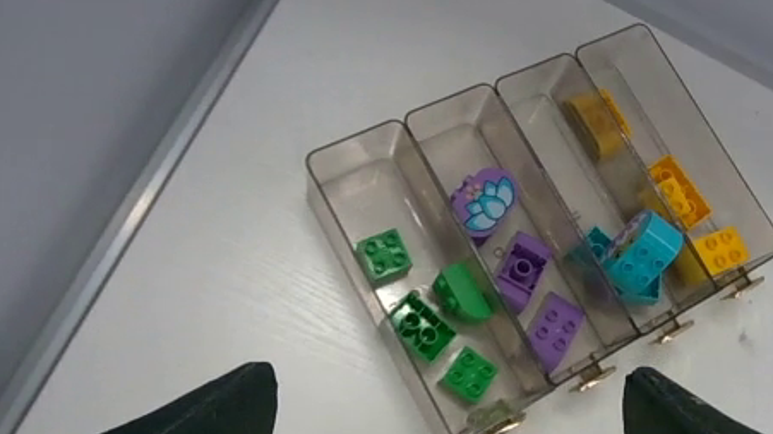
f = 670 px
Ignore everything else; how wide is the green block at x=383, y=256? 0.034 meters
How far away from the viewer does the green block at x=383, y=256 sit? 0.495 meters
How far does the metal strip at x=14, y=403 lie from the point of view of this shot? 0.443 meters
